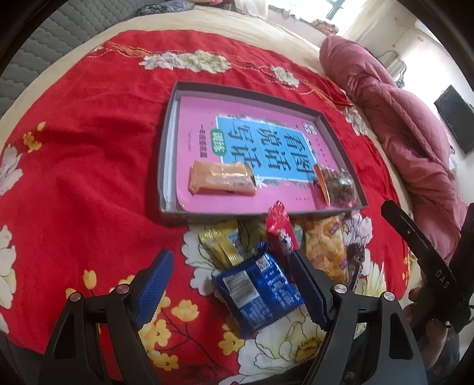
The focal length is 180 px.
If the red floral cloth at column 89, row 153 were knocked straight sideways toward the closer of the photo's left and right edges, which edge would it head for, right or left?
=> Left.
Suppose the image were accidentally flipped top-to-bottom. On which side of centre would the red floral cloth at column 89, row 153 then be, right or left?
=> Left.
